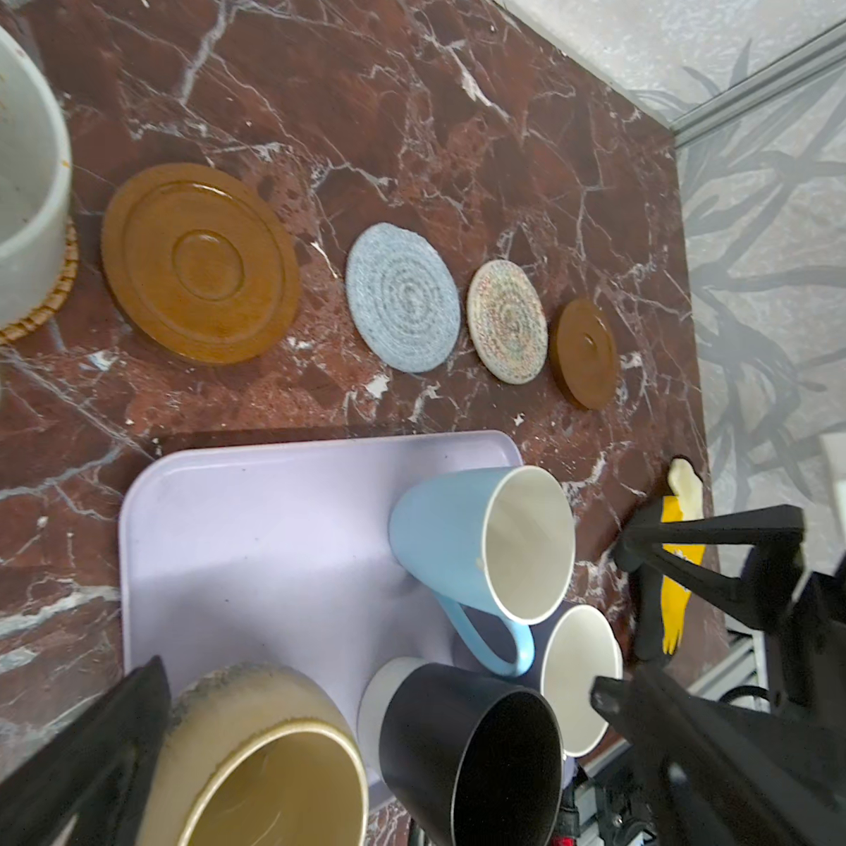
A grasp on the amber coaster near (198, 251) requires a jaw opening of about 11 centimeters.
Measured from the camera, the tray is 28 centimeters away.
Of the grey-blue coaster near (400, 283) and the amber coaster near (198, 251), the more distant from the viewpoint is the grey-blue coaster.
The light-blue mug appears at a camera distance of 25 centimeters.
